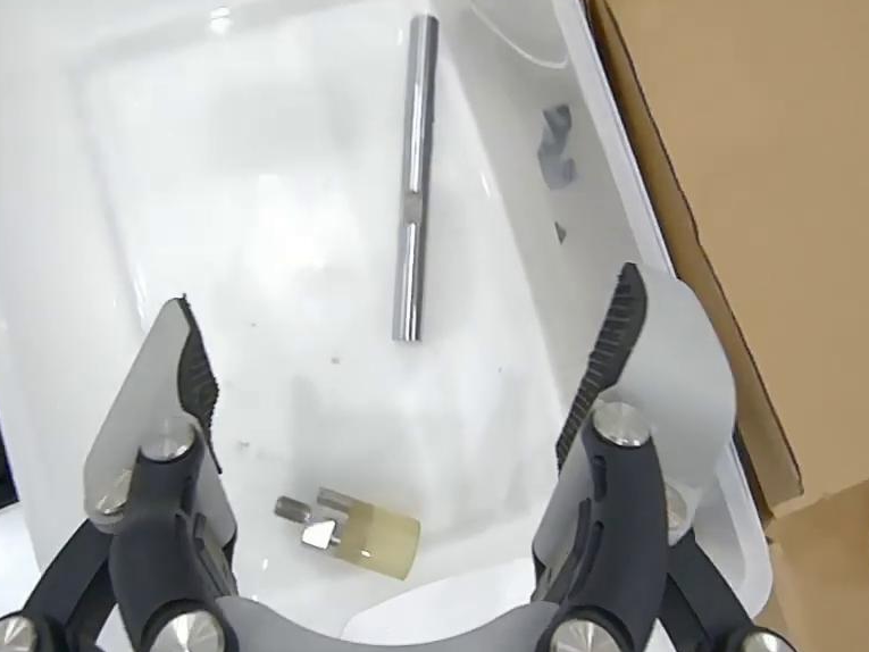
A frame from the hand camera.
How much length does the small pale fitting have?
~0.061m

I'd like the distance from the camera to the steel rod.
~0.246m

